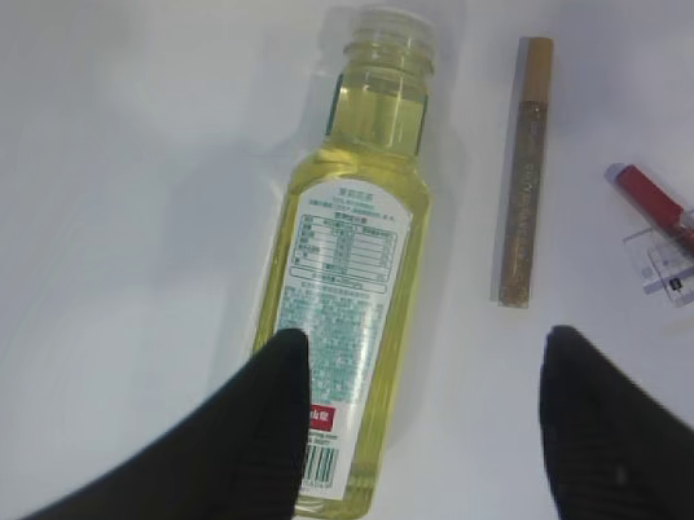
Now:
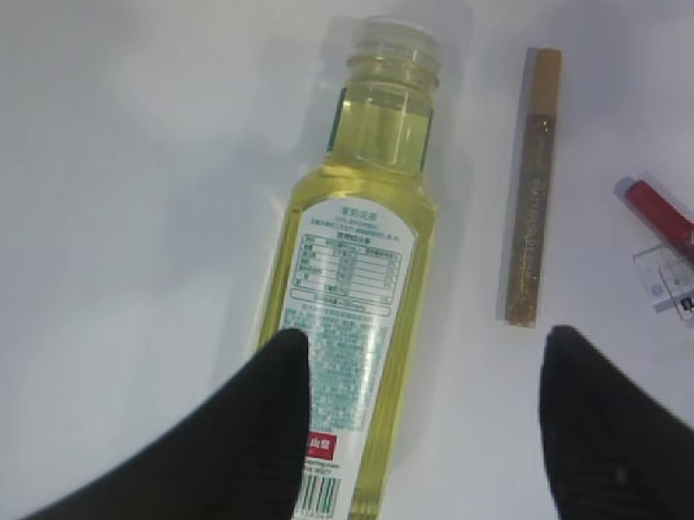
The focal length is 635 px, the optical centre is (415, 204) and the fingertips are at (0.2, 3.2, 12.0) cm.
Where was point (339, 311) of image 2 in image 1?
[336, 288]
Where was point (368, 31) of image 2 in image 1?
[364, 19]
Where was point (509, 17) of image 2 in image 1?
[502, 7]
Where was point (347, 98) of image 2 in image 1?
[344, 85]
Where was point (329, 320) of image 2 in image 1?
[327, 296]
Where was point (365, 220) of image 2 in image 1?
[362, 201]
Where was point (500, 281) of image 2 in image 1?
[494, 262]
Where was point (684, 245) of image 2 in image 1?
[673, 227]
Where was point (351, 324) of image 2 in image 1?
[349, 300]
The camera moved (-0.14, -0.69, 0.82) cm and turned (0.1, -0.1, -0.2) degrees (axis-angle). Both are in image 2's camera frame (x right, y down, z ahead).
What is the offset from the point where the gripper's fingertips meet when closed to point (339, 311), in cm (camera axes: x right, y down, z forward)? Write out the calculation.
In image 1: (336, 288)
Lens distortion: small
Corrected for the turn = (336, 288) rotated by (-0.1, 0.1, 0.2) degrees = (337, 289)
Disparity in y = 289 - 311 = -22 px
Pixels from centre = 289 - 204 = 85 px
Depth = (focal length * move down - pixels from centre * move ahead) / disparity = (635 * (-0.69) - 85 * 0.82) / (-22) = (-438.15 - 69.7) / (-22) = -507.85 / (-22) = 23.1 cm
Right of the camera = (x - centre x) * depth / focal length = (339 - 415) * 23.1 / 635 = -2.8 cm
Down from the camera = (y - centre y) * depth / focal length = (311 - 204) * 23.1 / 635 = 3.9 cm
From the fingertips = (right, down, depth) - fingertips = (-2.8, 3.9, 23.1) - (0.2, 3.2, 12.0) = (-3.0, 0.7, 11.1) cm
Would the fingertips close on that exact spot? no
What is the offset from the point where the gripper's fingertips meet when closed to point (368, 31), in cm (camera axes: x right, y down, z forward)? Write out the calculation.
In image 1: (364, 19)
Lens distortion: small
Corrected for the turn = (364, 19) rotated by (-0.1, 0.1, 0.2) degrees = (366, 20)
Disparity in y = 20 - 31 = -11 px
Pixels from centre = 20 - 204 = -184 px
Depth = (focal length * move down - pixels from centre * move ahead) / disparity = (635 * (-0.69) - (-184) * 0.82) / (-11) = (-438.15 - (-150.88)) / (-11) = -287.27 / (-11) = 26.1 cm
Right of the camera = (x - centre x) * depth / focal length = (368 - 415) * 26.1 / 635 = -1.9 cm
Down from the camera = (y - centre y) * depth / focal length = (31 - 204) * 26.1 / 635 = -7.1 cm
From the fingertips = (right, down, depth) - fingertips = (-1.9, -7.1, 26.1) - (0.2, 3.2, 12.0) = (-2.1, -10.3, 14.1) cm
Would the fingertips close on that exact spot? no
